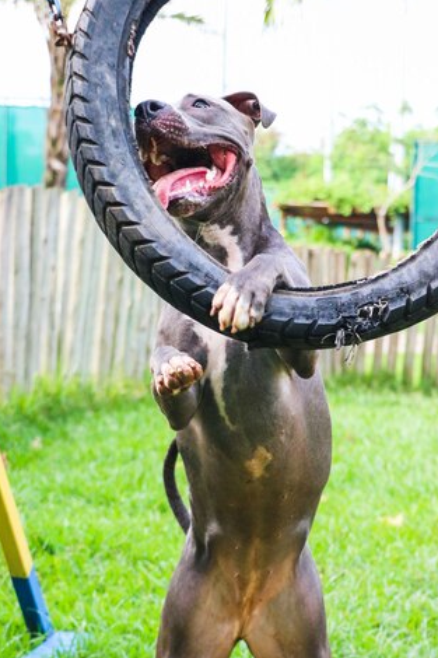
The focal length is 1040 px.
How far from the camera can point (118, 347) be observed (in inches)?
358

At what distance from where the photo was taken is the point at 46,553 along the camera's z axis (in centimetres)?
496

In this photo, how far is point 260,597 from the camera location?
8.58 ft

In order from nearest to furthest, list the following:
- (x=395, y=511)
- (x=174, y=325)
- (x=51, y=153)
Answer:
(x=174, y=325) → (x=395, y=511) → (x=51, y=153)

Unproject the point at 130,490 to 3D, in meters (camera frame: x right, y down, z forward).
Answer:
(-0.50, 0.93, 5.97)

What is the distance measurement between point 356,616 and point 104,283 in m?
5.15

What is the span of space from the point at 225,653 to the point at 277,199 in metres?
23.2

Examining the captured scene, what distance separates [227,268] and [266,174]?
93.5 ft

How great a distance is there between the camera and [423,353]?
10.6 meters

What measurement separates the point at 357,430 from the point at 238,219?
5.52 meters

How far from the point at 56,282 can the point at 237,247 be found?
607 cm

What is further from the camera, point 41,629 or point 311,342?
point 41,629

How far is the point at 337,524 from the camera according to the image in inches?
214

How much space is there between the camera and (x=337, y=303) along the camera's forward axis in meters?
2.11

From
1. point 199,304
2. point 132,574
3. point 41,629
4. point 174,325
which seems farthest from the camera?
point 132,574

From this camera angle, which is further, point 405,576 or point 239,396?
point 405,576

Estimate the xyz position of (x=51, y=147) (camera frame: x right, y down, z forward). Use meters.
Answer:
(-2.17, -2.34, 13.53)

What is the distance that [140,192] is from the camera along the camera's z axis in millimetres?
2141

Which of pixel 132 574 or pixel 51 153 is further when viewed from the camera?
pixel 51 153

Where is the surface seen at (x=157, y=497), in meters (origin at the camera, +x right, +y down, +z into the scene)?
(-0.35, 0.95, 5.86)

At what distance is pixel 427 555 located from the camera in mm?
5011

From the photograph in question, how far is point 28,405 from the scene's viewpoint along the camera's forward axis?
7.51 metres

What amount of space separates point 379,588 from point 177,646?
219 cm
